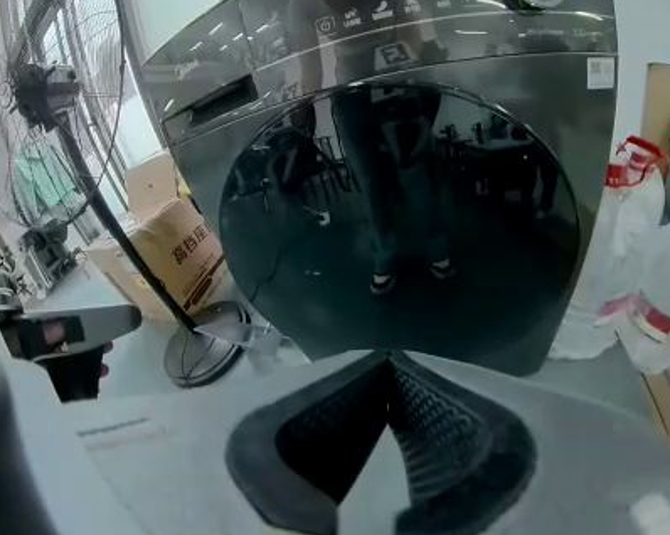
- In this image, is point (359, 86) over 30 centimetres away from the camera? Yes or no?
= No
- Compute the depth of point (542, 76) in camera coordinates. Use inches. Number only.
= 5.7
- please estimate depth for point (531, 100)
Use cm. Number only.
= 16.3
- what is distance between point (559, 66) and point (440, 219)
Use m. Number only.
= 0.204
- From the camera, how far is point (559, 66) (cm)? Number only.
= 13.2
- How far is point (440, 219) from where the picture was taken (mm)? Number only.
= 258
